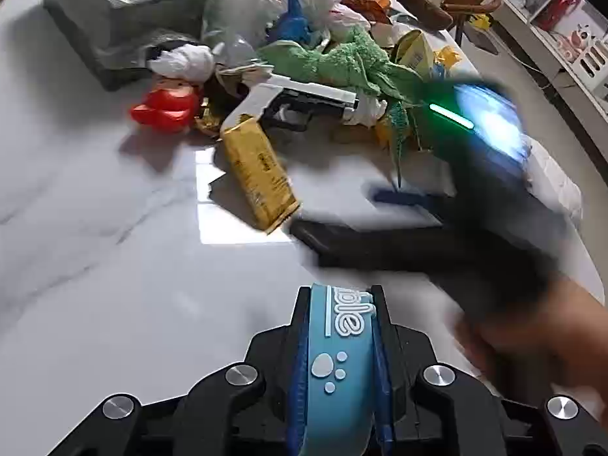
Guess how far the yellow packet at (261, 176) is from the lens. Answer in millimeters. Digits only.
321
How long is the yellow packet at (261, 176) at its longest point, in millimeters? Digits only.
89
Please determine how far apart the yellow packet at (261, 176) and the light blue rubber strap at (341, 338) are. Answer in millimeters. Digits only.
240
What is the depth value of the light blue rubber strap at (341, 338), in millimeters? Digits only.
96
